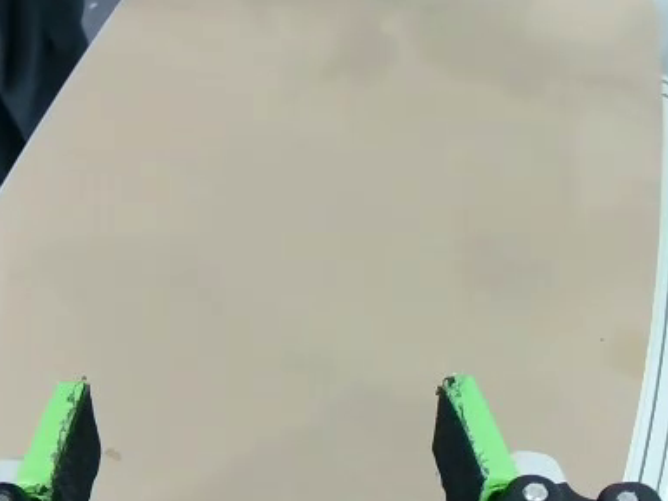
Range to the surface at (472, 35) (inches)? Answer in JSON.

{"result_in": 24.7}

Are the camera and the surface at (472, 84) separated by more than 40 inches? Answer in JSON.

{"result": false}

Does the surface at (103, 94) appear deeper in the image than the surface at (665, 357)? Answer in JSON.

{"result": false}

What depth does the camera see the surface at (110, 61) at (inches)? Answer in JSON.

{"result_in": 21.8}

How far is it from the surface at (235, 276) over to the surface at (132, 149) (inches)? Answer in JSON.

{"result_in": 5.8}

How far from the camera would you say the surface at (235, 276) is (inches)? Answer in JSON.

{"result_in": 19.5}

